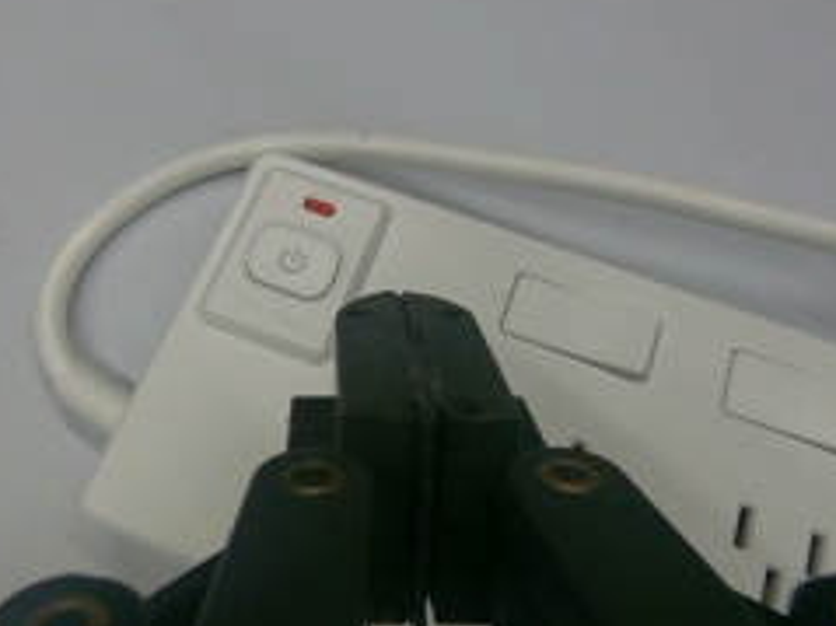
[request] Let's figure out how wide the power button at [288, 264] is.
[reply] 0.014m
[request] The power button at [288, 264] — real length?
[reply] 0.019m
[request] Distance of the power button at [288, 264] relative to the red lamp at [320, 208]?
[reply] 0.015m
